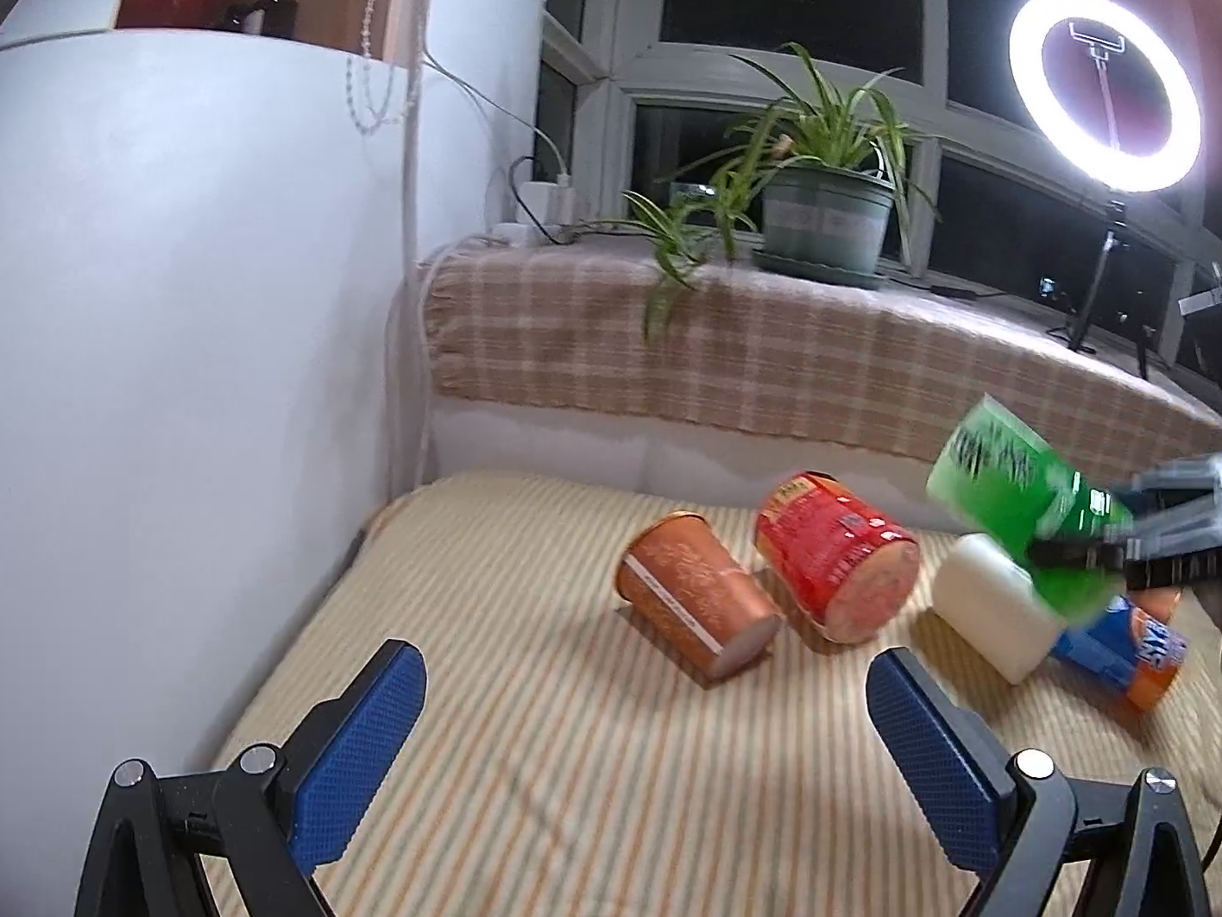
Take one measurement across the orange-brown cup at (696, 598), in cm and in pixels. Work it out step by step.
Real span ≈ 6.4 cm
Edges: (655, 633), (738, 564)
Span in pixels = √((738 - 655)² + (633 - 564)²) = 108 px
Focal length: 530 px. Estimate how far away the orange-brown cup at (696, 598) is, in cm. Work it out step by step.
Depth = focal length × real span / span in pixels = 530 × 6.4 / 108 = 31.4 cm
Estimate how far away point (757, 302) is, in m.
0.410
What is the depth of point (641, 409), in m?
0.473
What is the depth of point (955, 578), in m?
0.322
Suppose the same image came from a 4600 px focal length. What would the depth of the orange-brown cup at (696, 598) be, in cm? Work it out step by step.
Depth = focal length × real span / span in pixels = 4600 × 6.4 / 108 = 272.6 cm
